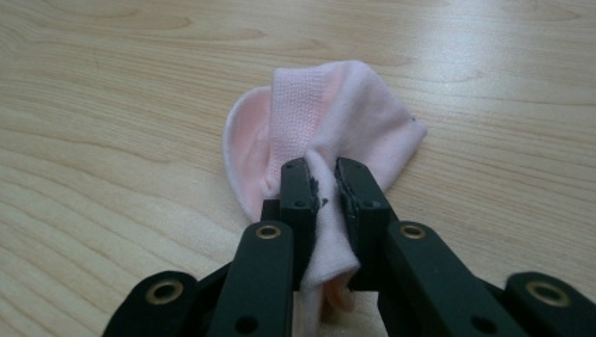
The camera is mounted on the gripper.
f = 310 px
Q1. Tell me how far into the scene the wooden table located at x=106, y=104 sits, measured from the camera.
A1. 15.4 cm

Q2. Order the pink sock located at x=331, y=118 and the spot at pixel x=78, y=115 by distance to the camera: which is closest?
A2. The pink sock located at x=331, y=118

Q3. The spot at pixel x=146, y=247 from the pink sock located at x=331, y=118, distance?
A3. 8.1 cm

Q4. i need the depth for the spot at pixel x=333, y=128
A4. 9.8 cm

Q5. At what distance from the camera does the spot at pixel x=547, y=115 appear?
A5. 13.2 cm

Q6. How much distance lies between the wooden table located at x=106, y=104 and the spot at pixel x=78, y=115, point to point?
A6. 1.4 cm

